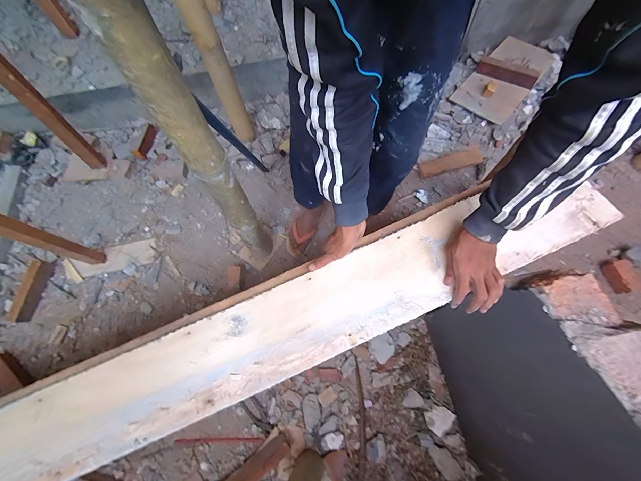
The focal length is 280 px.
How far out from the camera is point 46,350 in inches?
33.48

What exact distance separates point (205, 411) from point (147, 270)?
2.294ft

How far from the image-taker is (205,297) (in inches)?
37.25

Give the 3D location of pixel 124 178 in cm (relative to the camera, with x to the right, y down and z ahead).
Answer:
(-76.1, -23.8, 107.7)

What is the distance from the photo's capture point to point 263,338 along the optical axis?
47.0 centimetres

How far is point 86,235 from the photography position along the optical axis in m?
0.991

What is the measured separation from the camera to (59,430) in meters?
0.434

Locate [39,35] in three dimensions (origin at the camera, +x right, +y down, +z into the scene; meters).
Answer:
(-1.096, -0.796, 1.083)

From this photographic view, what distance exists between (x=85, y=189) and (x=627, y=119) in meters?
1.442

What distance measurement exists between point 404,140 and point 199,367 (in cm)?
58.2

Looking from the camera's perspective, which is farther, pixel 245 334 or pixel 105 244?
pixel 105 244

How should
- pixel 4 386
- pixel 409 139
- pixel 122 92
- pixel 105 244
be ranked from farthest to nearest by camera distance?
1. pixel 122 92
2. pixel 105 244
3. pixel 4 386
4. pixel 409 139

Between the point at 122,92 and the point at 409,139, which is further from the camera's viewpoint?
the point at 122,92

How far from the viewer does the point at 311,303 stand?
1.605 feet

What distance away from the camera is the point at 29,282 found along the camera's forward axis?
86.7 cm

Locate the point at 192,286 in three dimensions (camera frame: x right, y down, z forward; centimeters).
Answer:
(-44.0, 15.8, 95.7)

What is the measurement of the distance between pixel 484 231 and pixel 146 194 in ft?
3.725

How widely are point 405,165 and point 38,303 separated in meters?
1.201

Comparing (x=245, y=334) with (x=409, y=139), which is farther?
(x=409, y=139)

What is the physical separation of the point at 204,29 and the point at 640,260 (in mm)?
1530

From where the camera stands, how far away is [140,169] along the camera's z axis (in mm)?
1105

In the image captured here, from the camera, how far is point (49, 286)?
917mm

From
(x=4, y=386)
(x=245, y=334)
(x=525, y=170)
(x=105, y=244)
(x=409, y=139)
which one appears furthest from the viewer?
(x=105, y=244)
